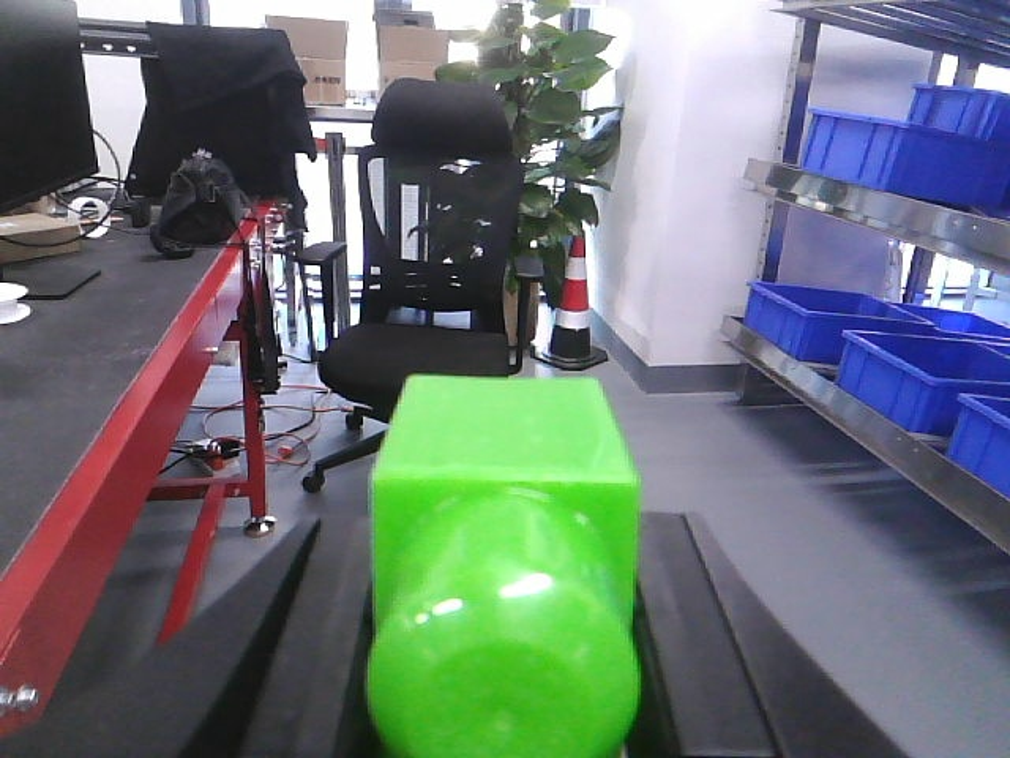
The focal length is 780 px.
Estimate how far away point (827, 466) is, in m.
2.324
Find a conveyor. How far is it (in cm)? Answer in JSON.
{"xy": [97, 395], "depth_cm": 94.7}
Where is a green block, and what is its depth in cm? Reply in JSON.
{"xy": [505, 468], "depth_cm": 9.0}
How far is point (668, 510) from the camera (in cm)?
207.8
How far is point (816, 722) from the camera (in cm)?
7.3
